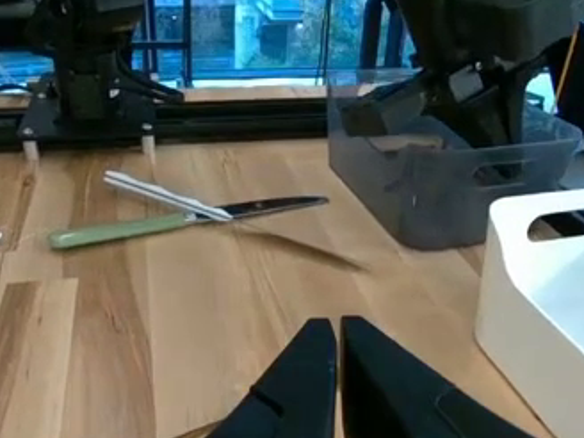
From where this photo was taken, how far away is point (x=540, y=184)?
Point (x=540, y=184) sits about 42.3 cm away.
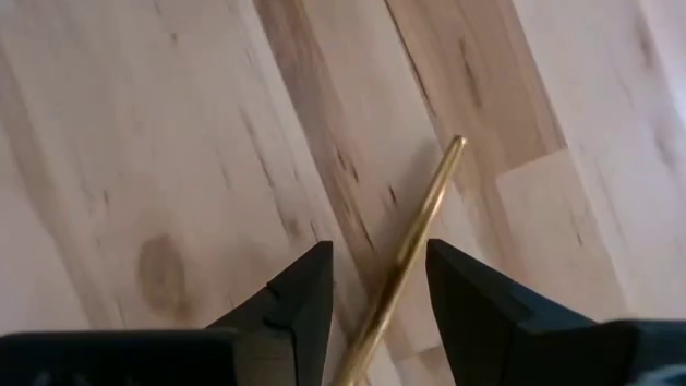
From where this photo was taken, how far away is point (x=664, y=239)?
Point (x=664, y=239) sits about 12.6 cm away.
